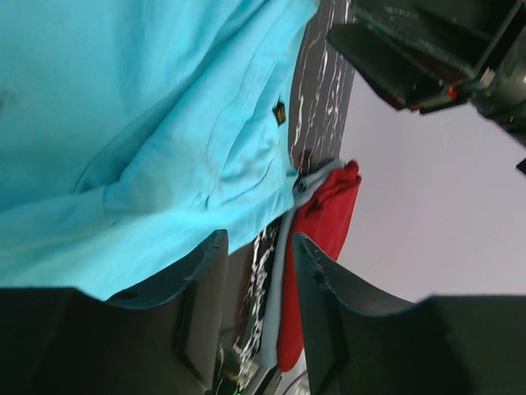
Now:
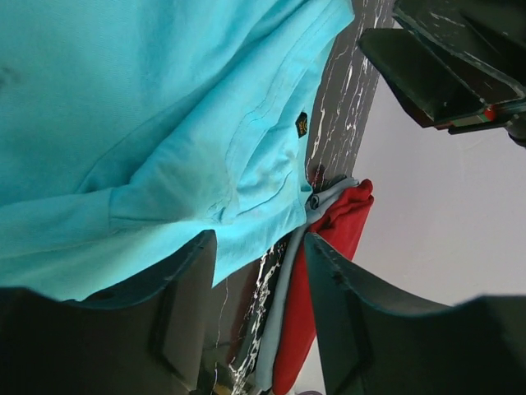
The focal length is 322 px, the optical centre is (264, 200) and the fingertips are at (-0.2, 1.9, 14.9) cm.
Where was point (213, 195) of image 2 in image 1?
[197, 186]
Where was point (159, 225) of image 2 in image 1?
[150, 216]
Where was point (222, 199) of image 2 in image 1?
[205, 189]
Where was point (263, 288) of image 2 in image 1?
[259, 271]
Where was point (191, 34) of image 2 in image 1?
[162, 43]
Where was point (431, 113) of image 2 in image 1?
[401, 96]
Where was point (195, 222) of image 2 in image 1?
[183, 212]
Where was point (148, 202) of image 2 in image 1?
[137, 196]
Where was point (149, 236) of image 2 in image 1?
[142, 226]
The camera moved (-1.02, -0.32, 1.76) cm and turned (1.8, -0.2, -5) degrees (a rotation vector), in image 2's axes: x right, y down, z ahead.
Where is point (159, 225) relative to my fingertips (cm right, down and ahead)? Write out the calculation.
In image 1: (150, 216)
Lens distortion: small
With the camera's turn undone = (150, 216) rotated by (-1.8, 0.2, 5) degrees = (150, 216)
Parallax in x = 150 - 159 = -9 px, too small to triangulate
Estimated depth: about 14.8 cm
Right of the camera = (x - centre x) * depth / focal length = (159 - 264) * 14.8 / 322 = -4.8 cm
Down from the camera = (y - centre y) * depth / focal length = (225 - 200) * 14.8 / 322 = 1.1 cm
Offset = (right, down, depth) - fingertips = (-4.8, 1.1, 14.8) - (-0.2, 1.9, 14.9) = (-4.6, -0.8, -0.1) cm
Is that point where the fingertips would close? maybe
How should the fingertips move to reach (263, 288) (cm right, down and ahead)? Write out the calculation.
In image 1: (259, 271)
Lens distortion: small, but the point shifts too little to triangulate reliably
Estimated depth: about 34.8 cm
Right of the camera = (x - centre x) * depth / focal length = (263 - 264) * 34.8 / 322 = -0.1 cm
Down from the camera = (y - centre y) * depth / focal length = (288 - 200) * 34.8 / 322 = 9.5 cm
Offset = (right, down, depth) - fingertips = (-0.1, 9.5, 34.8) - (-0.2, 1.9, 14.9) = (0.1, 7.6, 19.9) cm
Is that point where the fingertips would close? no
